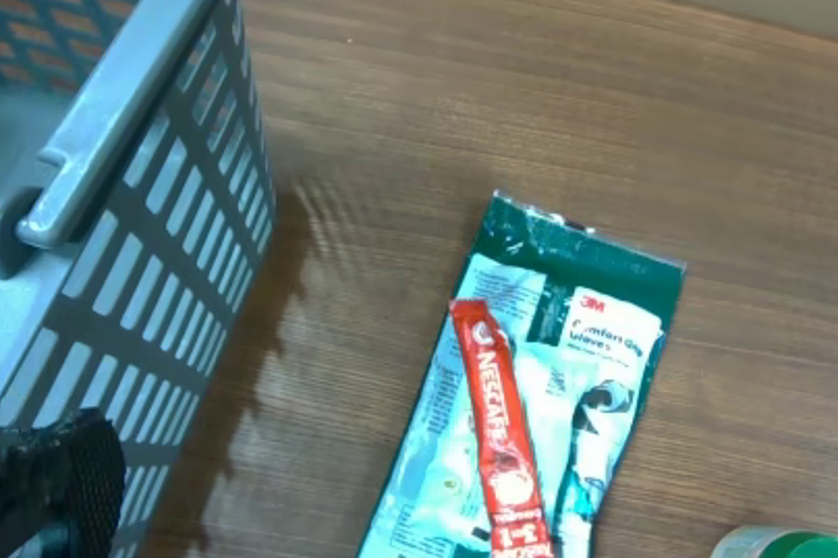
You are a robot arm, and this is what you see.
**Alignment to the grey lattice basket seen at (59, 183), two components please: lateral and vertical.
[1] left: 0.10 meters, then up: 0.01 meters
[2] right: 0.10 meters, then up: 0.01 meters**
[1] left: 0.10 meters, then up: 0.01 meters

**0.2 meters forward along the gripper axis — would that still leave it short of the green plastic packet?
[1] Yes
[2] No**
[1] Yes

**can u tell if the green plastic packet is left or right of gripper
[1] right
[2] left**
[1] right

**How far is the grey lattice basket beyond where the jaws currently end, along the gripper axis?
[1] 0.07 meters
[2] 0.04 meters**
[1] 0.07 meters

